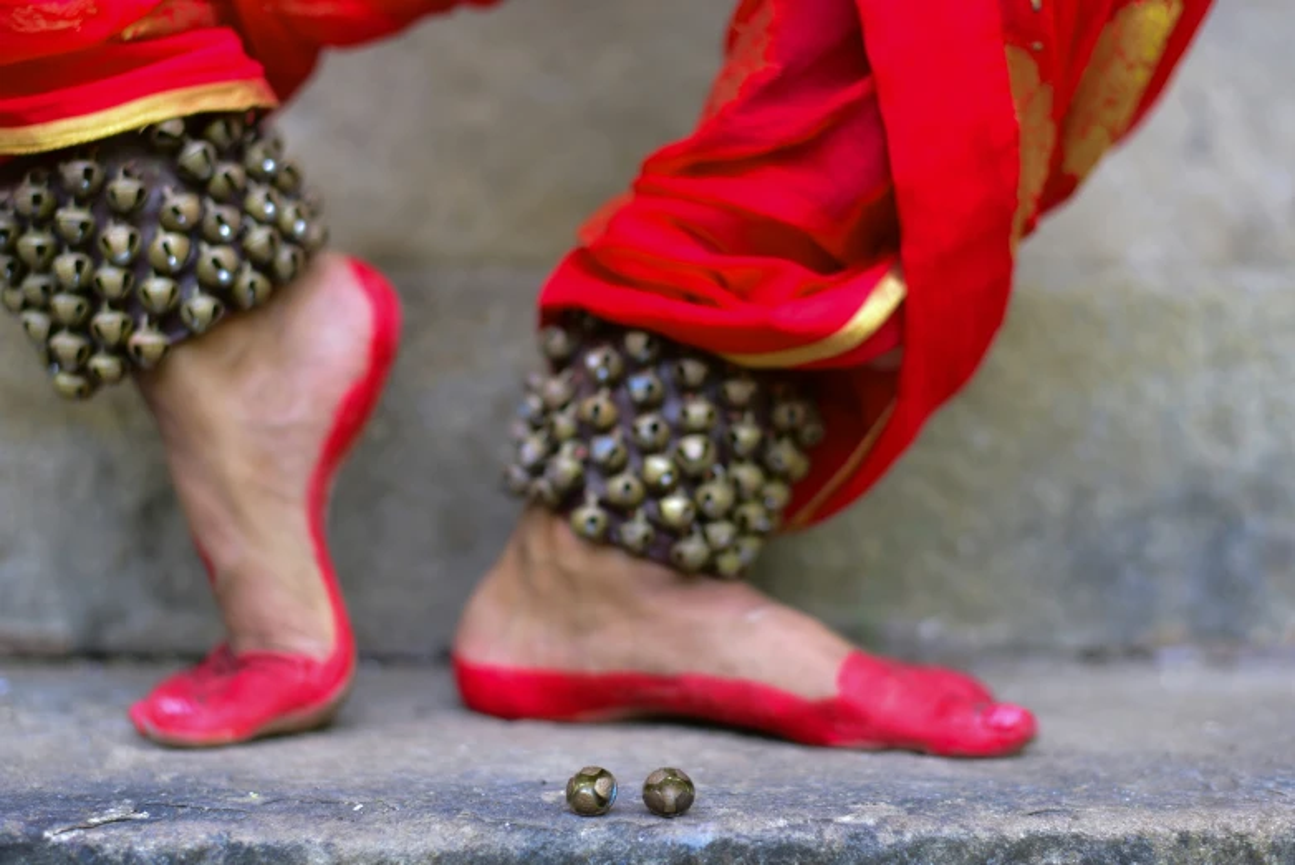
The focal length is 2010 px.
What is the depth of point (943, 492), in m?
1.000
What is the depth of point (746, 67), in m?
0.785
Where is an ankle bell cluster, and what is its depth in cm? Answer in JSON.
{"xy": [661, 448], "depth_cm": 81.1}
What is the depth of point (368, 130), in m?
1.015
